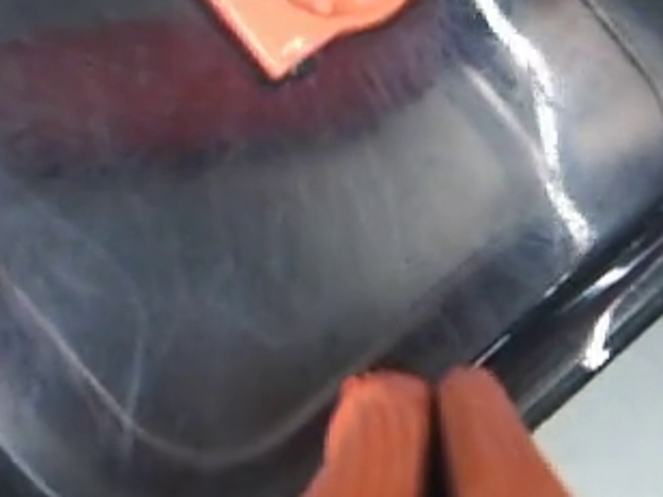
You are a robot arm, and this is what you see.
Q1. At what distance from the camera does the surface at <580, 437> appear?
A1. Depth: 22.9 centimeters.

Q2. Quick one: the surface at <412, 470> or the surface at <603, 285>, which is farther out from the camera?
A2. The surface at <603, 285>.

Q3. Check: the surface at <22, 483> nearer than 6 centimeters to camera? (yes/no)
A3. no

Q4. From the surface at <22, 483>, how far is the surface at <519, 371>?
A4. Approximately 7.3 centimeters.

